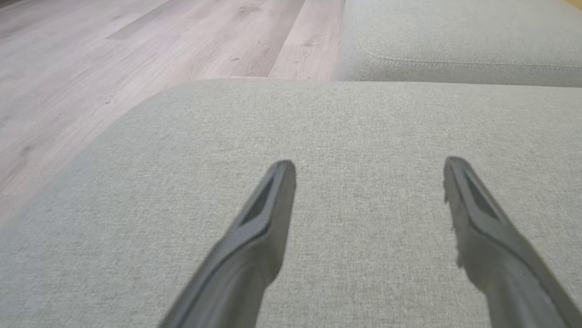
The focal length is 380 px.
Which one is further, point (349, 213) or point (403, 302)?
point (349, 213)

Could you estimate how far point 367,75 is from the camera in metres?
0.607

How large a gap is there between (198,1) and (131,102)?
3.746 ft

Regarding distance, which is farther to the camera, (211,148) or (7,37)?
(7,37)

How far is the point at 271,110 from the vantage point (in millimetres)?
388

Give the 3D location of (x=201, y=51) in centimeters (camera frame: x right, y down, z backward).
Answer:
(-34.1, -43.8, -154.2)

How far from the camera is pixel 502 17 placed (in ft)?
2.079

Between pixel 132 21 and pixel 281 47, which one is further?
pixel 132 21

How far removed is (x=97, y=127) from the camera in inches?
44.10

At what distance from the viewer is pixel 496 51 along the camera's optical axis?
564 millimetres

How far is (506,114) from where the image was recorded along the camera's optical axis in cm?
34.2

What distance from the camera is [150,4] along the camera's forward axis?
211.1 cm

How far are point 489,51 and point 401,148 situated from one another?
0.386 metres

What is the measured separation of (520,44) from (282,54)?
1040 millimetres

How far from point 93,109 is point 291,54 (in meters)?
0.687

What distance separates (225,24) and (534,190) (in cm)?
176.6

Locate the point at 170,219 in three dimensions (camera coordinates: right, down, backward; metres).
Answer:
(-0.079, 0.037, -0.278)

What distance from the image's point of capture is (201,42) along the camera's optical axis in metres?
1.629

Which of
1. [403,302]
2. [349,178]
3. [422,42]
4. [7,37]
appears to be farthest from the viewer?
[7,37]

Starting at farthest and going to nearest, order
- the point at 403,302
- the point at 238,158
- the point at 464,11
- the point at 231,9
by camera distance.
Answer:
the point at 231,9, the point at 464,11, the point at 238,158, the point at 403,302

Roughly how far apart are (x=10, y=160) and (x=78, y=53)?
2.288 ft

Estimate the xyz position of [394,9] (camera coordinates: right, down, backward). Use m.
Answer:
(0.202, -0.308, -0.717)

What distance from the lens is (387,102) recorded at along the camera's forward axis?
0.384 metres
